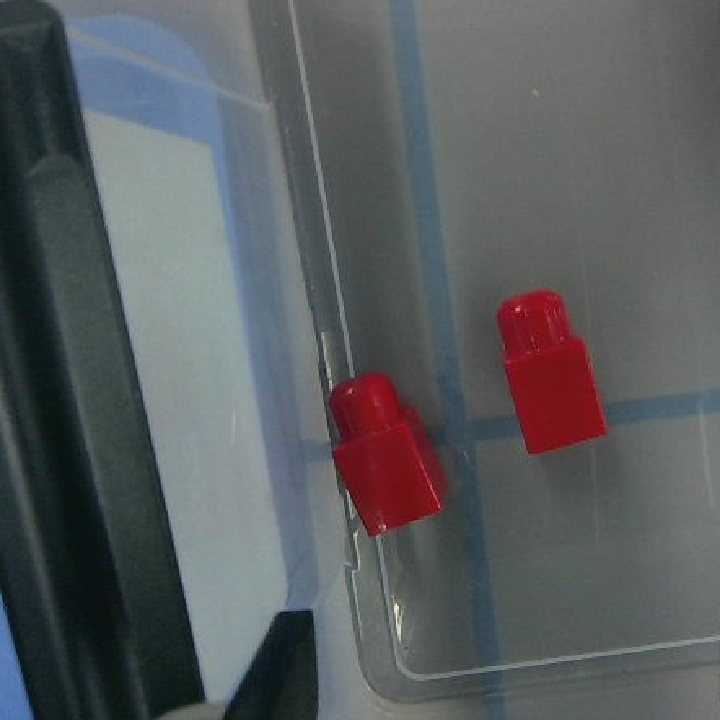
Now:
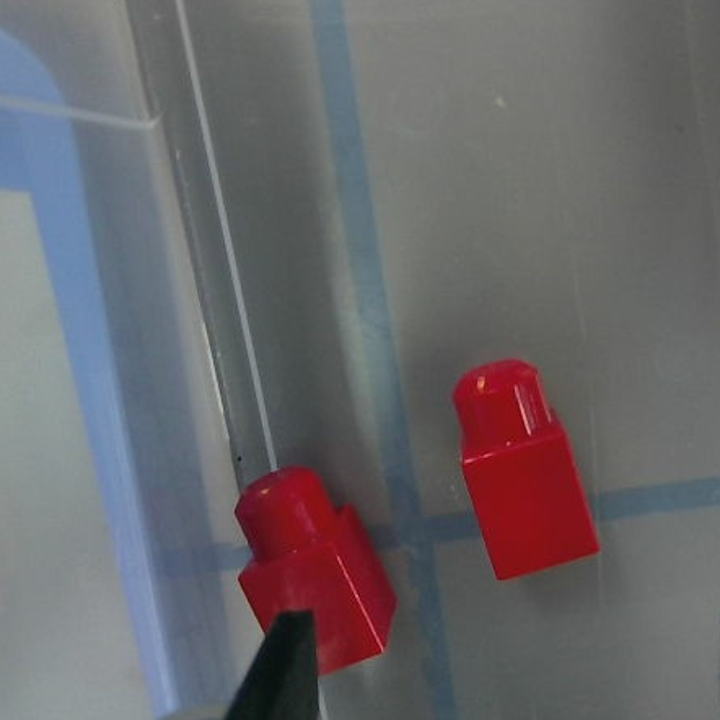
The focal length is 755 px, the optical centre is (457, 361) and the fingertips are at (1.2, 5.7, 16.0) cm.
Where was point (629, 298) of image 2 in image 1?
[631, 248]
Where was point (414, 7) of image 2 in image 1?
[470, 17]
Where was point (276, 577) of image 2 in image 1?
[359, 451]
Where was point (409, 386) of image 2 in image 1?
[459, 316]
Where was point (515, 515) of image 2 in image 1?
[543, 403]
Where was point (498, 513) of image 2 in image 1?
[531, 400]
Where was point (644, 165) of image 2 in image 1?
[643, 144]
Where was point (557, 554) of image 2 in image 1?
[575, 435]
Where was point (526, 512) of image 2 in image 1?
[552, 400]
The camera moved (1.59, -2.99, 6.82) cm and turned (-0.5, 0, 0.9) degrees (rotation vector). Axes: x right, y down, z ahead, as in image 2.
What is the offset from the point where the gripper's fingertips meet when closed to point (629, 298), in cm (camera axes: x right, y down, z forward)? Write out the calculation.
In image 1: (631, 248)
Lens distortion: small
Without the rotation = (631, 248) rotated by (0.5, 0, -0.9) degrees = (629, 239)
Parallax in y = 239 - 298 = -59 px
Pixels from centre = 239 - 361 = -122 px
Depth = (focal length × move down - pixels from centre × move ahead) / parallax = (755 × (-2.99) - (-122) × 6.82) / (-59) = (-2257.45 - (-832.04)) / (-59) = -1425.41 / (-59) = 24.2 cm
Right of the camera = (x - centre x) × depth / focal length = (629 - 457) × 24.2 / 755 = 5.5 cm
Down from the camera = (y - centre y) × depth / focal length = (298 - 361) × 24.2 / 755 = -2.0 cm
Offset = (right, down, depth) - fingertips = (5.5, -2.0, 24.2) - (1.2, 5.7, 16.0) = (4.3, -7.7, 8.2) cm
Is that point where the fingertips would close? no
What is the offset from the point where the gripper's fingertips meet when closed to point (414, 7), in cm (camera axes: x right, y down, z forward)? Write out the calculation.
In image 1: (470, 17)
Lens distortion: small
Without the rotation = (470, 17) rotated by (0.5, 0, -0.9) degrees = (465, 9)
Parallax in x = 465 - 414 = 51 px
Pixels from centre = 465 - 457 = 8 px
Depth = (focal length × move right - pixels from centre × move ahead) / parallax = (755 × 1.59 - 8 × 6.82) / 51 = (1200.45 - 54.56) / 51 = 1145.89 / 51 = 22.5 cm
Right of the camera = (x - centre x) × depth / focal length = (414 - 457) × 22.5 / 755 = -1.3 cm
Down from the camera = (y - centre y) × depth / focal length = (7 - 361) × 22.5 / 755 = -10.5 cm
Offset = (right, down, depth) - fingertips = (-1.3, -10.5, 22.5) - (1.2, 5.7, 16.0) = (-2.5, -16.2, 6.5) cm
Is that point where the fingertips would close? no
